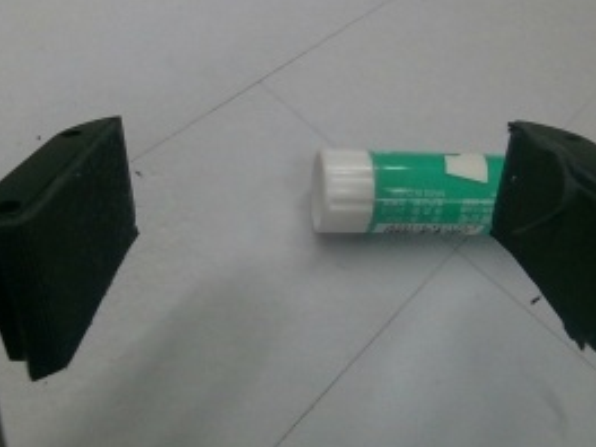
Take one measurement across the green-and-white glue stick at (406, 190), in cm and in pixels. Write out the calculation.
Actual span ≈ 2.3 cm
Endpoints: (406, 230), (407, 154)
Apparent span = sqrt((407 - 406)^2 + (230 - 154)^2) = 76 px
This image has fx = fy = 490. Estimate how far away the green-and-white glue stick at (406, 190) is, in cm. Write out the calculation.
Distance = focal length * actual span / apparent span = 490 * 2.3 / 76 = 14.8 cm
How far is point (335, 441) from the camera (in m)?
0.124
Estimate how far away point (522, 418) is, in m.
0.131
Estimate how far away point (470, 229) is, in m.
0.147
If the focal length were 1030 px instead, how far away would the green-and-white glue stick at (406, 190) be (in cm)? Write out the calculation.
Distance = focal length * actual span / apparent span = 1030 * 2.3 / 76 = 31.2 cm
